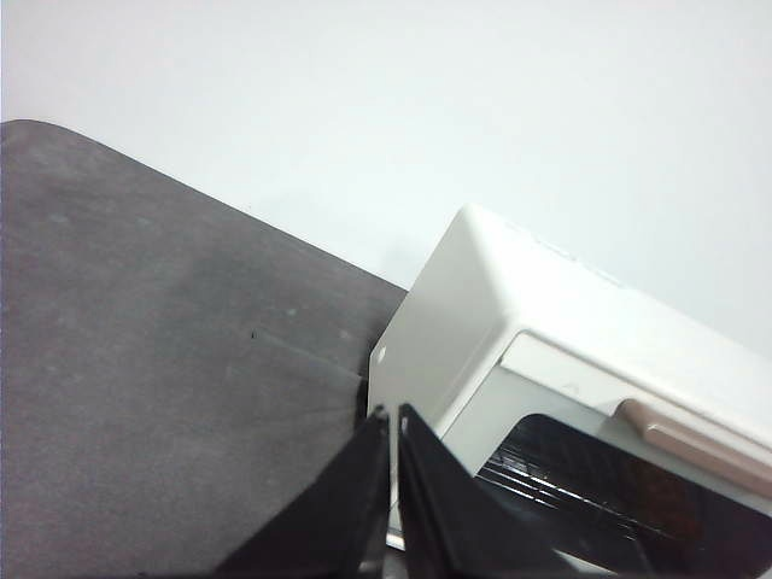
Projected onto the approach axis, the distance from the fingertips to the handle comes to 12.3 cm.
The up/down move of the end effector in its own frame that lines it up with the handle is 9.3 cm down.
Lining my fingers up with the handle takes a sideways move of 13.4 cm to the right.
